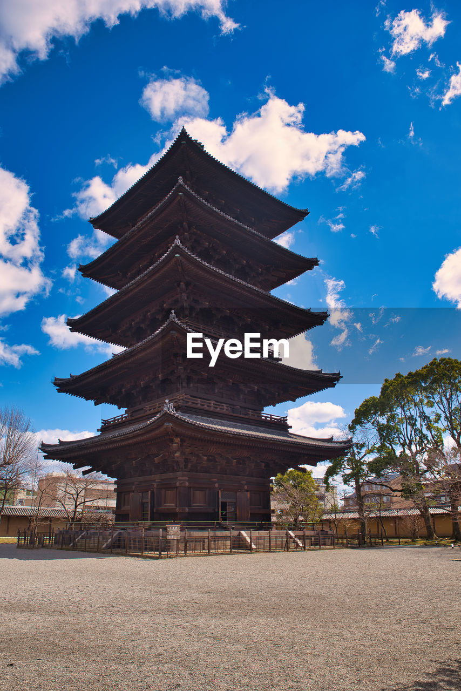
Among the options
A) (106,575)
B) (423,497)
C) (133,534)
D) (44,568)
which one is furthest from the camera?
(423,497)

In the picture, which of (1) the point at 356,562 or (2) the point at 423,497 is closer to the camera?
(1) the point at 356,562

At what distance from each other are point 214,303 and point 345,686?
21017 millimetres

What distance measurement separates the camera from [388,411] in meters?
37.4

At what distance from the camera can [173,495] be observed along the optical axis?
20.0 meters

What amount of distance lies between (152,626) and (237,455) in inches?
618

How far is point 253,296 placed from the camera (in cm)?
2372

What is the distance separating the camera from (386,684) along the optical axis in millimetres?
4082

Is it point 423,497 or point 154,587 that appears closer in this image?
point 154,587

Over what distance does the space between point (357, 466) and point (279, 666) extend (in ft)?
110

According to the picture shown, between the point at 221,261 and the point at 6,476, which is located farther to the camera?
the point at 6,476

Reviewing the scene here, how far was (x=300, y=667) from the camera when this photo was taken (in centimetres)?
450

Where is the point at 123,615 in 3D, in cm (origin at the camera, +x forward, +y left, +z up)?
(666, 166, -422)

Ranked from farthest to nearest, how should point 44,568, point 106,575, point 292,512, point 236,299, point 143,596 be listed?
point 292,512 → point 236,299 → point 44,568 → point 106,575 → point 143,596

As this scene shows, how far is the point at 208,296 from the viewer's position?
2362 cm

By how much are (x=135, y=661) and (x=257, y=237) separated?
22854 mm

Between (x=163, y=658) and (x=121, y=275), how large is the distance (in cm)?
2597

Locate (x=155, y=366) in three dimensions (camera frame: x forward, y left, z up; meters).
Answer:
(22.97, 4.03, -1.12)

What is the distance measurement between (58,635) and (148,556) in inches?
413

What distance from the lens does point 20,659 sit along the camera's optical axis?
4.78 m

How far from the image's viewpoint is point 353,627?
5914mm

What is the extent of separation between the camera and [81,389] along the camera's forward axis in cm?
2697

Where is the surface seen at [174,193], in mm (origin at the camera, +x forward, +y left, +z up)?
(21531, 2822, 7675)
